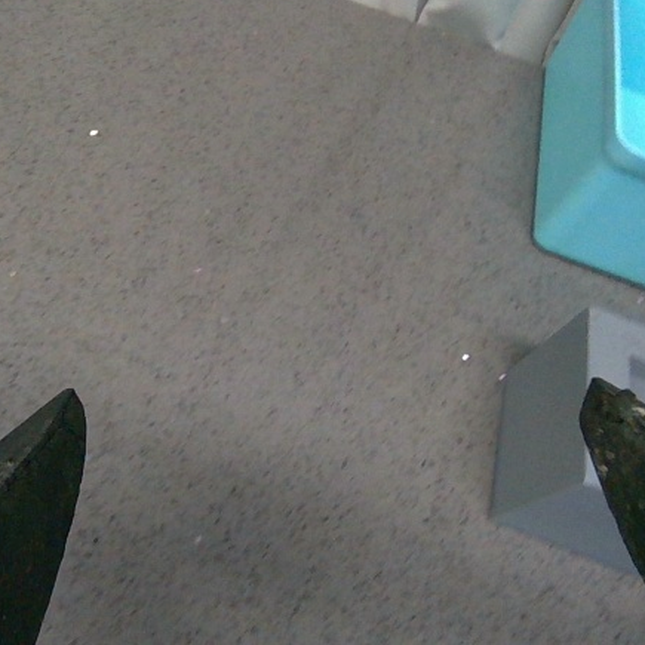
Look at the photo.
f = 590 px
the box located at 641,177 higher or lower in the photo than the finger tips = higher
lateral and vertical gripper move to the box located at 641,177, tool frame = right: 7.8 inches, then down: 1.5 inches
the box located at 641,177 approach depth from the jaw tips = 9.4 inches
